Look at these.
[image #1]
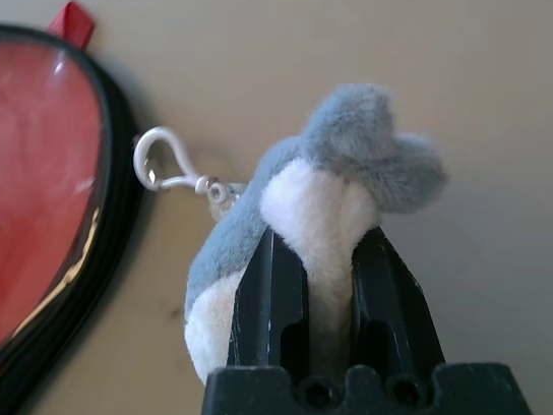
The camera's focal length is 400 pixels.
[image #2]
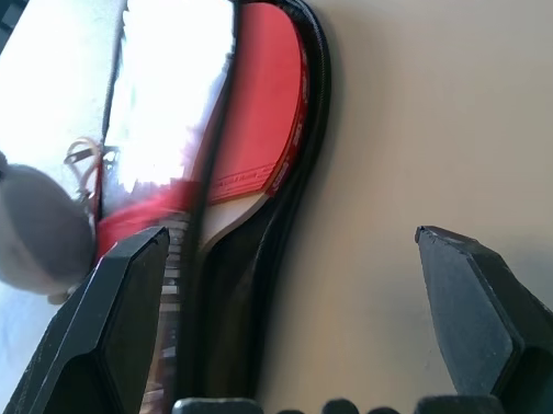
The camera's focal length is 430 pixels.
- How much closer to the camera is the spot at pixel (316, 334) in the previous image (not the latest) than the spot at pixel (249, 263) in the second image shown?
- 10.5 cm.
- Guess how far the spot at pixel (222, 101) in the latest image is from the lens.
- 23.0 cm.
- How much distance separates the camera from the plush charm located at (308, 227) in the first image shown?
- 9.9 cm.
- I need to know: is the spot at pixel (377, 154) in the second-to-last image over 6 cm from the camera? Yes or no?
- Yes.
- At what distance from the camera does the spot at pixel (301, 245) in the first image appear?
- 9.9 cm.
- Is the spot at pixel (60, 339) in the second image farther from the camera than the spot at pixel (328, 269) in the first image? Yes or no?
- No.
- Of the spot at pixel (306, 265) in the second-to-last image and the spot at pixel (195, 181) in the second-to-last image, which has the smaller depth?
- The spot at pixel (306, 265) in the second-to-last image.
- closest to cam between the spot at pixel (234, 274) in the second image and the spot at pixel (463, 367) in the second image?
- The spot at pixel (463, 367) in the second image.
